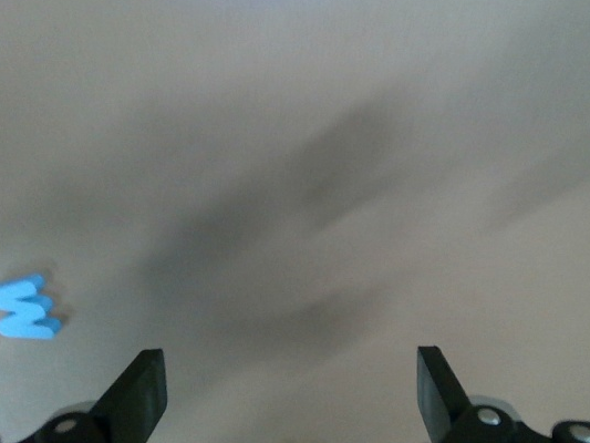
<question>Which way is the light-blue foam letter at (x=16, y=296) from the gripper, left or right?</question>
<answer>left</answer>
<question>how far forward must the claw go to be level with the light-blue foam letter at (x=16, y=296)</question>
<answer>0.069 meters</answer>
